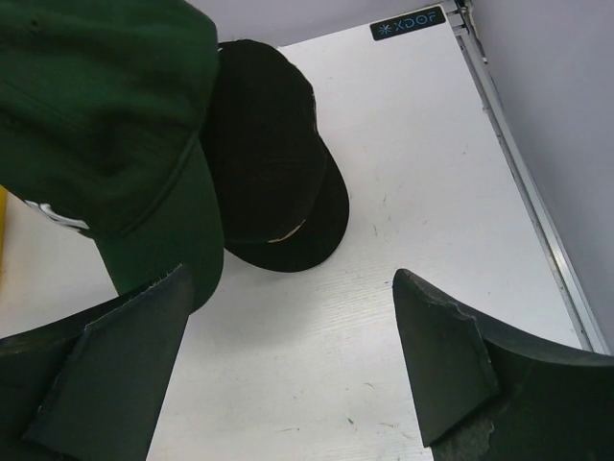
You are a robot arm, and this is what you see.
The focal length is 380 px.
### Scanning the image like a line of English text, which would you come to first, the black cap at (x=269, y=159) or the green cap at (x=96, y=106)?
the green cap

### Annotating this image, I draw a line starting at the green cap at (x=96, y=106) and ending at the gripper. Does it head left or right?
right

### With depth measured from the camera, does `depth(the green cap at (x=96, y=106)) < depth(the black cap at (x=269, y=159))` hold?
yes

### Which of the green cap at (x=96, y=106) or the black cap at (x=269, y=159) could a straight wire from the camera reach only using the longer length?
the black cap

